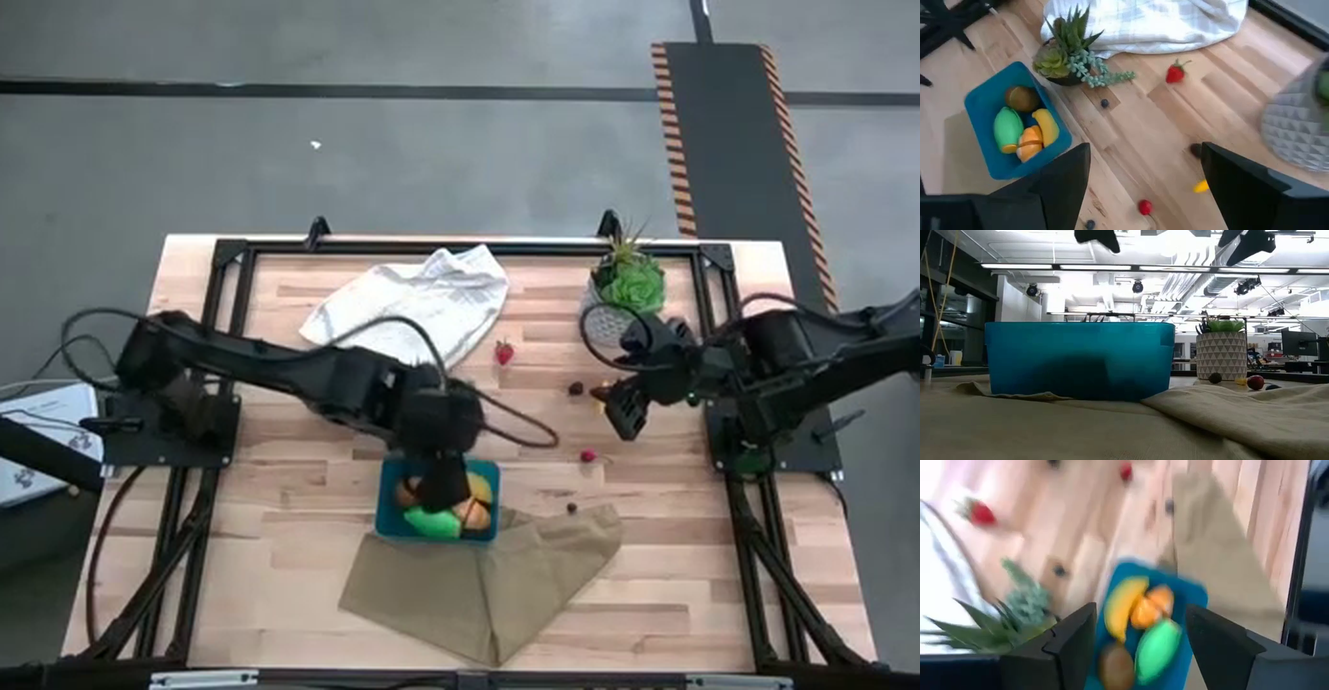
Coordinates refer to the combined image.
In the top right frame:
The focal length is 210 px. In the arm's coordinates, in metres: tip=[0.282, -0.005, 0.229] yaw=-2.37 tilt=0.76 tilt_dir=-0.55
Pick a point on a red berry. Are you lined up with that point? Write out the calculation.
Red berry: pixel (1144, 206)
Spot straight below the gripper: (1169, 181)
Offset right in the image ≈ -0.038 m
Offset up in the image ≈ -0.037 m
Image right, in the arm's axes = (cos(yaw), sin(yaw)) = (cos(-2.37), sin(-2.37)) = (-0.717, -0.697)
Image up, in the arm's axes = (-sin(yaw), cos(yaw)) = (0.697, -0.717)
Move = offset right × image right + offset up × image up = -0.038 × (-0.717, -0.697) + (-0.037) × (0.697, -0.717) = (0.001, 0.053) m
Target = tip + move = (0.282, -0.005) + (0.001, 0.053) = (0.283, 0.048) m
Distance to move = √(0.001² + 0.053²) = 0.053 m
Lined up (within 0.02 m)? 0.053 ≥ 0.02, so no
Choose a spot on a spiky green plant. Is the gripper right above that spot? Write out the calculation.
Spiky green plant: pixel (1070, 51)
Spot straight below the gripper: (1169, 181)
Offset right in the image ≈ -0.150 m
Offset up in the image ≈ 0.209 m
Image right, in the arm's axes = (cos(yaw), sin(yaw)) = (cos(-2.37), sin(-2.37)) = (-0.717, -0.697)
Image up, in the arm's axes = (-sin(yaw), cos(yaw)) = (0.697, -0.717)
Move = offset right × image right + offset up × image up = -0.150 × (-0.717, -0.697) + 0.209 × (0.697, -0.717) = (0.253, -0.045) m
Target = tip + move = (0.282, -0.005) + (0.253, -0.045) = (0.535, -0.050) m
Distance to move = √(0.253² + (-0.045)²) = 0.257 m
Lined up (within 0.02 m)? 0.257 ≥ 0.02, so no
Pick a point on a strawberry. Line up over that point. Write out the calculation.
Strawberry: pixel (1175, 74)
Spot straight below the gripper: (1169, 181)
Offset right in the image ≈ 0.023 m
Offset up in the image ≈ 0.180 m
Image right, in the arm's axes = (cos(yaw), sin(yaw)) = (cos(-2.37), sin(-2.37)) = (-0.717, -0.697)
Image up, in the arm's axes = (-sin(yaw), cos(yaw)) = (0.697, -0.717)
Move = offset right × image right + offset up × image up = 0.023 × (-0.717, -0.697) + 0.180 × (0.697, -0.717) = (0.109, -0.145) m
Target = tip + move = (0.282, -0.005) + (0.109, -0.145) = (0.391, -0.150) m
Distance to move = √(0.109² + (-0.145)²) = 0.181 m
Lined up before moving (within 0.02 m)? 0.181 ≥ 0.02, so no
